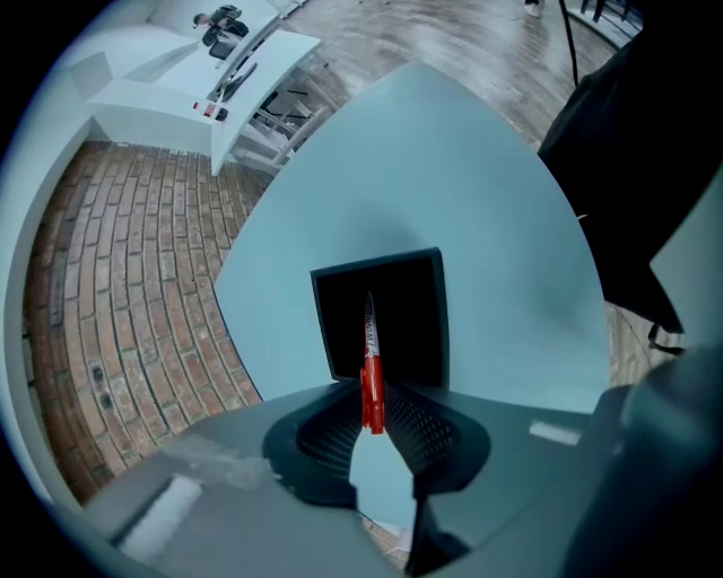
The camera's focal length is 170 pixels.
Q1. Between point x=400, y=146 and the pen holder at pixel x=377, y=263, which is further from where the shot was taken?
1: the pen holder at pixel x=377, y=263
2: point x=400, y=146
A1. 2: point x=400, y=146

Q2. At what distance from the camera does point x=367, y=171 appear?
1: 54.6 cm
2: 92.9 cm
3: 18.9 cm
4: 32.1 cm
A2. 3: 18.9 cm

Q3. Tell me how far into the scene point x=235, y=296 sits, measured from the camera.
1: 23.3 cm
2: 39.4 cm
A3. 2: 39.4 cm

Q4. Is distance camera to point x=334, y=242 smaller than 10 cm?
1: Yes
2: No
A4. 2: No

